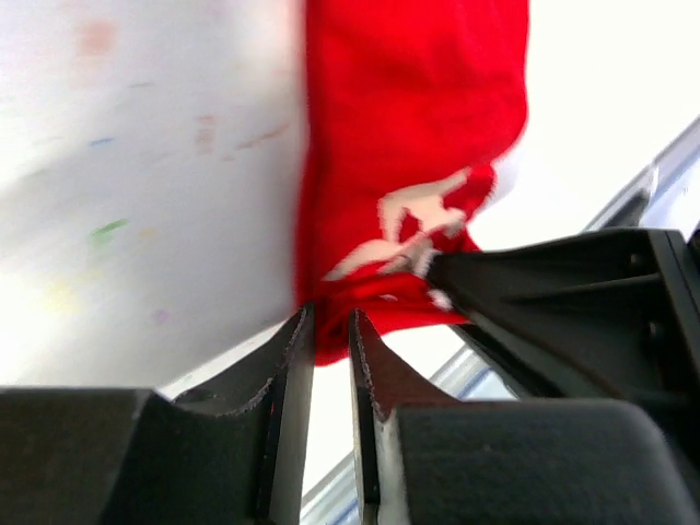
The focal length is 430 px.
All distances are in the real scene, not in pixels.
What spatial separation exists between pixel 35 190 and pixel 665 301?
0.165 m

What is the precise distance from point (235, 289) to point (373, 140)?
0.059 metres

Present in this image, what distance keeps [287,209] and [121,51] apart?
0.190 feet

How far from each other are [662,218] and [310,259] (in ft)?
2.002

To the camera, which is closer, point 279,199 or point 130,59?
point 130,59

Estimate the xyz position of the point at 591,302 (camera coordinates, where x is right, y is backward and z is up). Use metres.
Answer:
(0.081, -0.142, -0.012)

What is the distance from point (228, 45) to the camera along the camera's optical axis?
0.295 ft

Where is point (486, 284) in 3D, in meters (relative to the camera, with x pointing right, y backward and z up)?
(0.051, -0.159, -0.007)

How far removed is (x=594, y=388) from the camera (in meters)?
0.120

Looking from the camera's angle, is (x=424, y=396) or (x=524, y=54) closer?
(x=424, y=396)

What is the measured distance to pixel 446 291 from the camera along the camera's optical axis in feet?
0.546

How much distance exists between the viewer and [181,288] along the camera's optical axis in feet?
0.378

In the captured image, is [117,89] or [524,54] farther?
[524,54]

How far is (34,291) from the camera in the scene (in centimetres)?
9.0

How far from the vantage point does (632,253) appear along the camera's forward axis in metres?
0.151

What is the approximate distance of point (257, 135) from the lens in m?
0.106

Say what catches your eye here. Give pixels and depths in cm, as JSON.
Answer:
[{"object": "red sock", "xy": [406, 142], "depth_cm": 12.5}]

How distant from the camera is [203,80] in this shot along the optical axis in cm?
9.1
